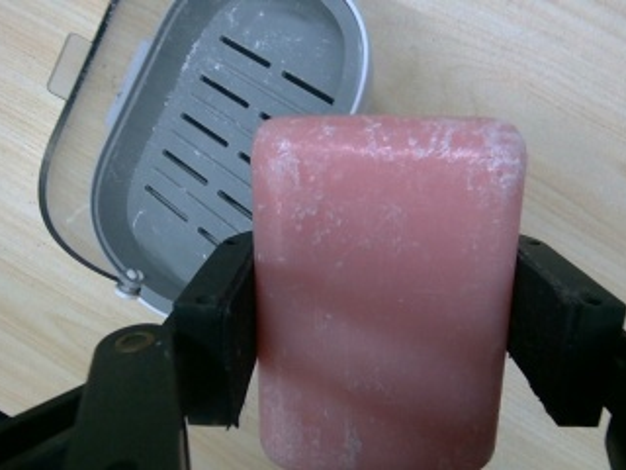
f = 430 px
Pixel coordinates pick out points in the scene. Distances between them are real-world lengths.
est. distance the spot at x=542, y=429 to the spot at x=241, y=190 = 17.6 centimeters
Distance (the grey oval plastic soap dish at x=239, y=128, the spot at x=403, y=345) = 11.1 centimeters
